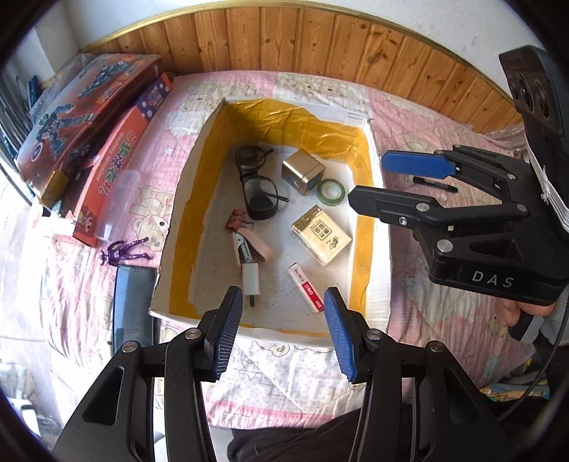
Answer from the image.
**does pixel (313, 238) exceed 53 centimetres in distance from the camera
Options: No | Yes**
No

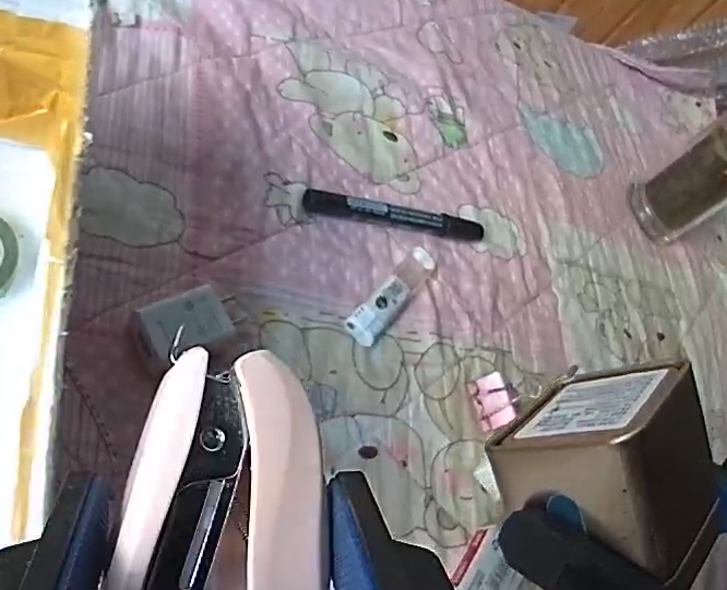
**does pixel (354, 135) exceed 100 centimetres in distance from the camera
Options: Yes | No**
No

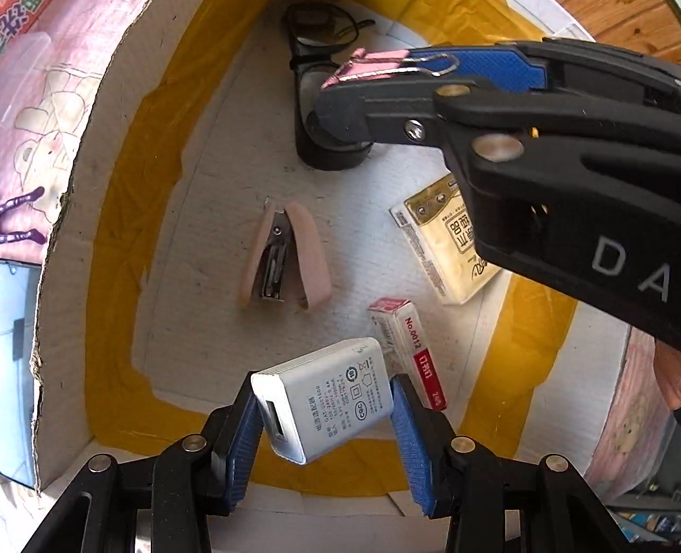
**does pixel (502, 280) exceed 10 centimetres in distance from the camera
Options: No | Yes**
Yes

